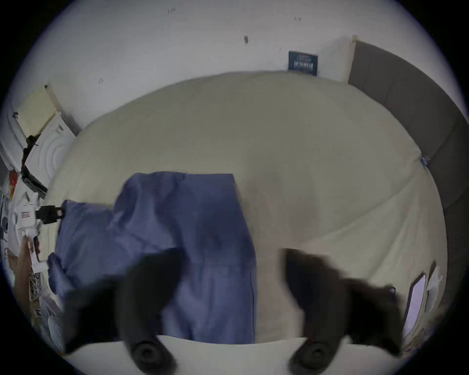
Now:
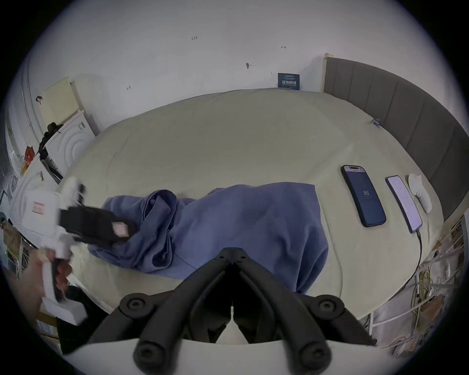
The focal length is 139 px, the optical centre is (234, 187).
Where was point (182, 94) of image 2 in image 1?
[161, 81]
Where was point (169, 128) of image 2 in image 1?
[118, 160]
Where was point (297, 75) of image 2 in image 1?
[315, 57]
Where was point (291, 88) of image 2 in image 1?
[306, 72]
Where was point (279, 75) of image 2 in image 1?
[290, 53]
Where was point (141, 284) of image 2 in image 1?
out of view
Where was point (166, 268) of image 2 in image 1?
out of view
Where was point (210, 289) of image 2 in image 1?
on the gripper
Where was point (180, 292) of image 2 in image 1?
on the gripper
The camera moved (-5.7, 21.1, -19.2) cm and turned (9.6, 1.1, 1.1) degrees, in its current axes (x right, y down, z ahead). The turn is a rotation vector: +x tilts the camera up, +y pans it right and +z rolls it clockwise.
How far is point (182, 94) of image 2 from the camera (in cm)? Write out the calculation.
Match in image 1: (161, 81)
Lens distortion: too large to triangulate
Depth by eye ≈ 87.0 cm
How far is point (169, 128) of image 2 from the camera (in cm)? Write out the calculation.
Match in image 1: (118, 160)
Lens distortion: too large to triangulate
Depth by eye ≈ 47.0 cm
